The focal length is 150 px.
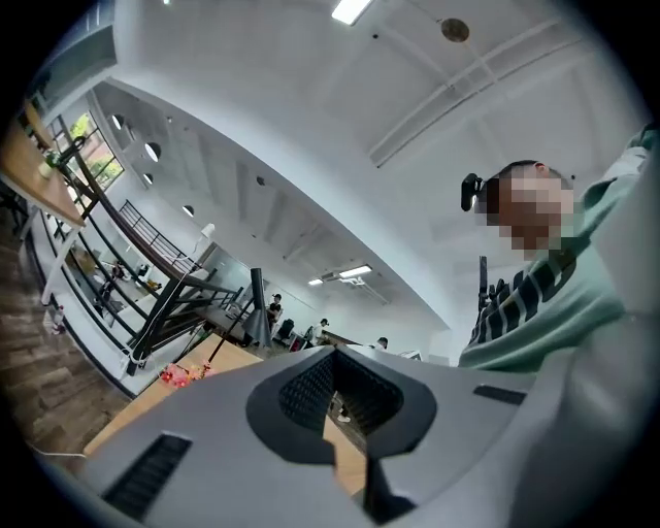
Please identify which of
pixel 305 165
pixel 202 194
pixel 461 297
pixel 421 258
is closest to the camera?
pixel 305 165

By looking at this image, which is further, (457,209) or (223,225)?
(223,225)

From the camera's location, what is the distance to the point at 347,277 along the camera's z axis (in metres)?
4.155

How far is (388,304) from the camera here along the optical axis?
4313 mm

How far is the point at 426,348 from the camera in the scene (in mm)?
2729

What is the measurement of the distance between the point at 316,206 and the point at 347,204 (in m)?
0.361

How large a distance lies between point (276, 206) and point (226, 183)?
216.9cm

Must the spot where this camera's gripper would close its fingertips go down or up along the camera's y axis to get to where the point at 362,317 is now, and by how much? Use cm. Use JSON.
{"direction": "down", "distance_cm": 158.9}

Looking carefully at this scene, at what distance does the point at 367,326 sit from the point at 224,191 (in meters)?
6.742

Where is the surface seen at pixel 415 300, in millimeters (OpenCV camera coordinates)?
(1216, 504, 2131)

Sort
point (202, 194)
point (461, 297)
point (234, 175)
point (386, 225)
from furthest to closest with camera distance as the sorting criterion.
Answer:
1. point (202, 194)
2. point (234, 175)
3. point (461, 297)
4. point (386, 225)

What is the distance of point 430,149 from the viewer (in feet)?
4.981

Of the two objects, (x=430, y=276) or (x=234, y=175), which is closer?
(x=430, y=276)

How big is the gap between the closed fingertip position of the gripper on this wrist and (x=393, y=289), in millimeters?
4537

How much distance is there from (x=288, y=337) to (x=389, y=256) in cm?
581.7

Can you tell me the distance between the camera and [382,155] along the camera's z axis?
6.047ft

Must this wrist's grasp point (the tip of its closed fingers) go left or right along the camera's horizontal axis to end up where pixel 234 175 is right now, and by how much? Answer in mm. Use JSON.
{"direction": "left", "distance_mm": 2921}

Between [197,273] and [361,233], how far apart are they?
5.413 meters

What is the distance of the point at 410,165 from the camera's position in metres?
1.829

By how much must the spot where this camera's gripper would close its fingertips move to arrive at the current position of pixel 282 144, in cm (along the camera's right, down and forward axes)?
(-55.2, -135.5, 125.7)

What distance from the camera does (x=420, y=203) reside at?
224.4 cm

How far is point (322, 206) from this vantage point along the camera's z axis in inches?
55.73

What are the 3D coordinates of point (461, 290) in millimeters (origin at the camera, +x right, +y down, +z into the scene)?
(2714, 499, 2732)

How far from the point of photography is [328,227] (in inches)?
65.16

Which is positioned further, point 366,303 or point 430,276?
point 366,303

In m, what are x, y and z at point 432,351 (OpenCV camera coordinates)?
(1.829, 1.556, 2.374)

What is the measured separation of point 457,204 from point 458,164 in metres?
0.623
